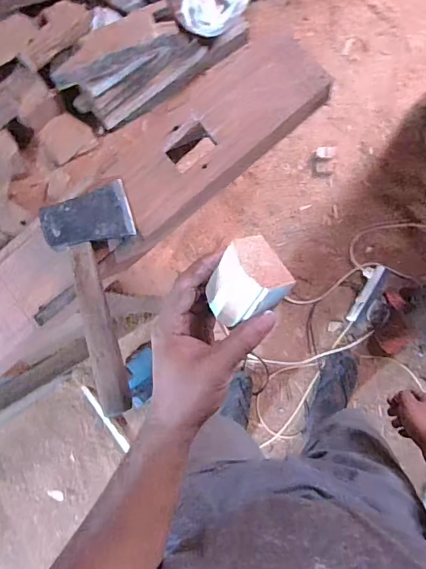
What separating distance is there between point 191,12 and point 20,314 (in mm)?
1033

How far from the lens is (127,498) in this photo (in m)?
0.359

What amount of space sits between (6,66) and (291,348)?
1100 mm

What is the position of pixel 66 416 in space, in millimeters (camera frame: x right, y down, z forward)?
(-469, 421, 1376)

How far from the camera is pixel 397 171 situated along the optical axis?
1.428m

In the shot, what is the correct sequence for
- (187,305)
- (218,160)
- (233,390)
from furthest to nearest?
(233,390), (218,160), (187,305)

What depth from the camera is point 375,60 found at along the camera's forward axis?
1.434 meters

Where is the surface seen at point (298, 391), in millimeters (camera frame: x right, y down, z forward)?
(270, 337, 1352)

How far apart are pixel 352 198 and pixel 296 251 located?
0.251m

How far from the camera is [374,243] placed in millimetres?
1376

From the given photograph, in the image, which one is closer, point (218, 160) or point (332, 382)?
point (218, 160)

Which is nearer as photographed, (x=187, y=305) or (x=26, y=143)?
(x=187, y=305)

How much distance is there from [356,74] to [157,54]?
2.230 feet

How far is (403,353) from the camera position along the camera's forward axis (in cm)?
134.7

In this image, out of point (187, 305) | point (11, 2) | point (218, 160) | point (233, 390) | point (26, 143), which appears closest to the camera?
point (187, 305)

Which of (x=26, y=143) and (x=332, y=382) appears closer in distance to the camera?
(x=26, y=143)

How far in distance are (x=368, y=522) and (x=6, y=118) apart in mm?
1164

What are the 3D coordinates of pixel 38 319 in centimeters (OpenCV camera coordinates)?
(-22.5, 4.5, 55.6)

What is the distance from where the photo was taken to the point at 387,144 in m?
1.387

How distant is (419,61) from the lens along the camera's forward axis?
1.413 metres

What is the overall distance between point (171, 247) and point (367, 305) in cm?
64.1

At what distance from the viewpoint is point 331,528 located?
1.186 feet

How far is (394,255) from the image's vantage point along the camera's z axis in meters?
1.361
